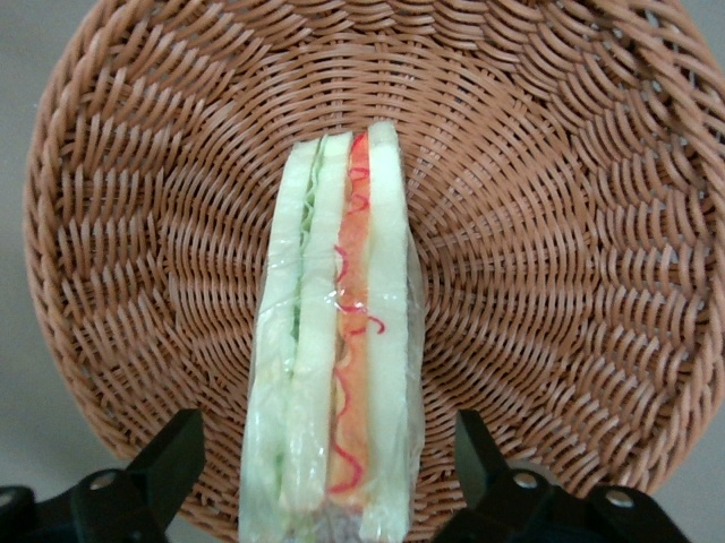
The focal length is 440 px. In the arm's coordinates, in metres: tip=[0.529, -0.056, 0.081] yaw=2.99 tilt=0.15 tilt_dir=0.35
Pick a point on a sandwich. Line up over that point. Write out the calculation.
Sandwich: pixel (338, 363)
Spot straight below the gripper: (333, 417)
Error right in the image ≈ 0.008 m
Error up in the image ≈ 0.033 m
Image right, in the arm's axes = (cos(yaw), sin(yaw)) = (cos(2.99), sin(2.99)) = (-0.989, 0.151)
Image up, in the arm's axes = (-sin(yaw), cos(yaw)) = (-0.151, -0.989)
Move = error right × image right + error up × image up = 0.008 × (-0.989, 0.151) + 0.033 × (-0.151, -0.989) = (-0.013, -0.031) m
Target = tip + move = (0.529, -0.056) + (-0.013, -0.031) = (0.516, -0.087) m
Length of the move = √((-0.013)² + (-0.031)²) = 0.034 m
Lined up before the move (within 0.02 m)? 0.034 ≥ 0.02, so no
